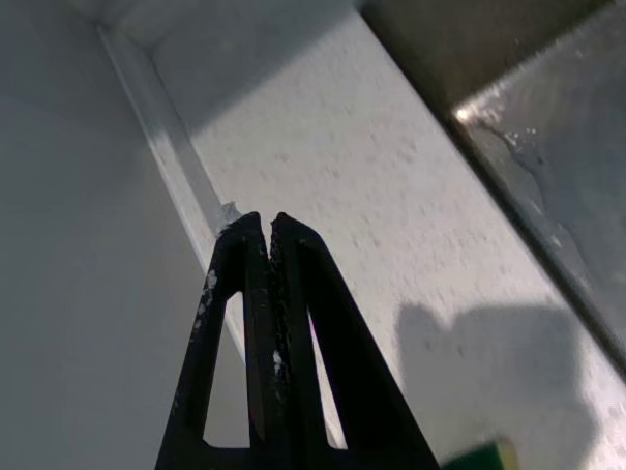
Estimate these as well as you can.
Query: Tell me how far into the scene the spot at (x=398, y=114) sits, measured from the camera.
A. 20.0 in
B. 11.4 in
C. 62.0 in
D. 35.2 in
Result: A
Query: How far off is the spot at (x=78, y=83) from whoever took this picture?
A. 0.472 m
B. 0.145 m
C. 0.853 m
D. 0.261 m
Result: A
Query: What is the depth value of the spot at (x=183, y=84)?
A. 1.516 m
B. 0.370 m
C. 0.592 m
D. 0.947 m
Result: C
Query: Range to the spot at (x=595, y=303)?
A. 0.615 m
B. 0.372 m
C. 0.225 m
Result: A
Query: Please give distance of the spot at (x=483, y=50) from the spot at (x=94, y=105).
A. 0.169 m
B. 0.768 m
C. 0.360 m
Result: C
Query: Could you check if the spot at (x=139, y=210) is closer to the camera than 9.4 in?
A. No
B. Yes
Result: A
